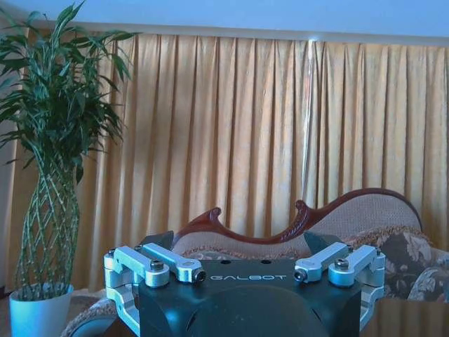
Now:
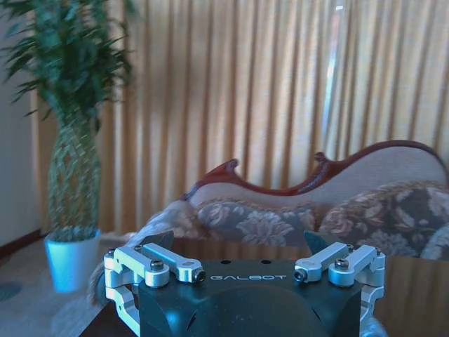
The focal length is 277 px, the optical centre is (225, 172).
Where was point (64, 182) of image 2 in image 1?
[38, 232]
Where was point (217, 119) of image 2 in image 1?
[199, 169]
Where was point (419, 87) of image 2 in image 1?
[385, 140]
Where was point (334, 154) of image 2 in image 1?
[314, 202]
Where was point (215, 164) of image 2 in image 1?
[198, 213]
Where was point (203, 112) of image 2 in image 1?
[186, 163]
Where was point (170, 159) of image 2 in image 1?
[152, 208]
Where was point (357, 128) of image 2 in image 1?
[333, 177]
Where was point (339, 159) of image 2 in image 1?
[318, 206]
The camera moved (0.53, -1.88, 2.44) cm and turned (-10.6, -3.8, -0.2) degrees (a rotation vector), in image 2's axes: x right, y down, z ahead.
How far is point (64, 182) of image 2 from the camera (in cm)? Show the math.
In image 1: (38, 232)
Lens distortion: small
Without the rotation = (38, 232) rotated by (10.6, 3.8, 0.2) degrees = (67, 178)
Disparity in y = 178 - 182 = -4 px, too small to triangulate
Depth by eye ~ 171.1 cm
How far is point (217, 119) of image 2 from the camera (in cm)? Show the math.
In image 1: (199, 169)
Lens distortion: small
Without the rotation = (199, 169) rotated by (10.6, 3.8, 0.2) degrees = (217, 117)
Disparity in y = 117 - 119 = -2 px, too small to triangulate
Depth by eye ~ 233.4 cm
